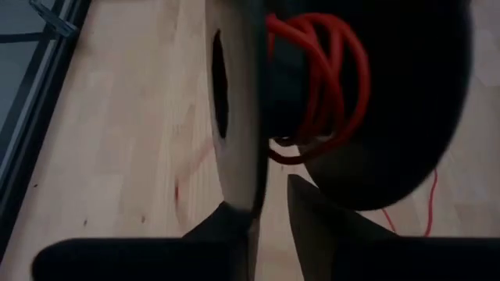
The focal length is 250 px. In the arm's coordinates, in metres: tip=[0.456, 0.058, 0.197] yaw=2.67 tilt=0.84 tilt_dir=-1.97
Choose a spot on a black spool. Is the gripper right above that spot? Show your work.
Black spool: pixel (367, 117)
Spot straight below the gripper: (274, 186)
Error right in the image ~ 0.022 m
Error up in the image ~ 0.000 m
Image right, in the arm's axes = (cos(yaw), sin(yaw)) = (cos(2.67), sin(2.67)) = (-0.891, 0.454)
Image up, in the arm's axes = (-sin(yaw), cos(yaw)) = (-0.454, -0.891)
Move = error right * image right + error up * image up = 0.022 * (-0.891, 0.454) + 0.000 * (-0.454, -0.891) = (-0.020, 0.010) m
Target = tip + move = (0.456, 0.058) + (-0.020, 0.010) = (0.436, 0.068) m
Distance to move = sqrt((-0.020)**2 + 0.010**2) = 0.022 m
Lined up (within 0.02 m)? 0.022 >= 0.02, so no
